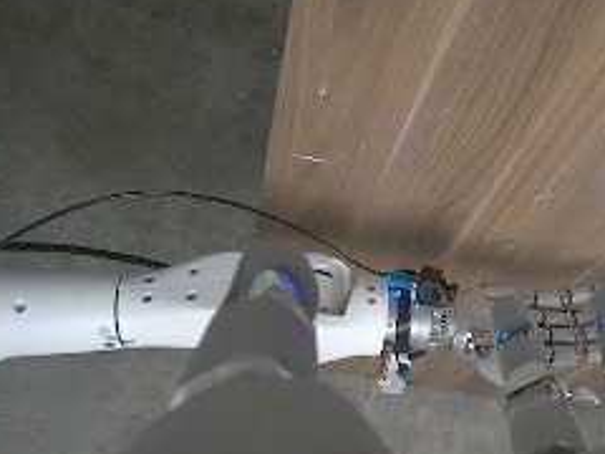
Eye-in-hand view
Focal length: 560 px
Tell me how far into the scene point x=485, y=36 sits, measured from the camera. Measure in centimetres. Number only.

42.0

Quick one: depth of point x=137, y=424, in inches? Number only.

38.5

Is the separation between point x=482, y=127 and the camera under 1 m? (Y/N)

Y

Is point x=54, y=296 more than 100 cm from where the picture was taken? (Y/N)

N

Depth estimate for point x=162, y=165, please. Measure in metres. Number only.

1.188

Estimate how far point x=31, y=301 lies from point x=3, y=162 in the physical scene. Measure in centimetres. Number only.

69.6

